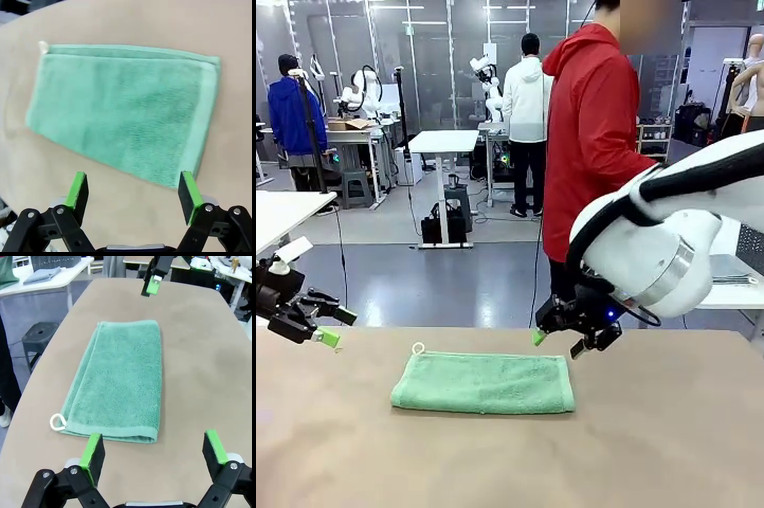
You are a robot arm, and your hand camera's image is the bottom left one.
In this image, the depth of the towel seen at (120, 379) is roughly 39.3 centimeters.
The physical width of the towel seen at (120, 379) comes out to 18.4 centimeters.
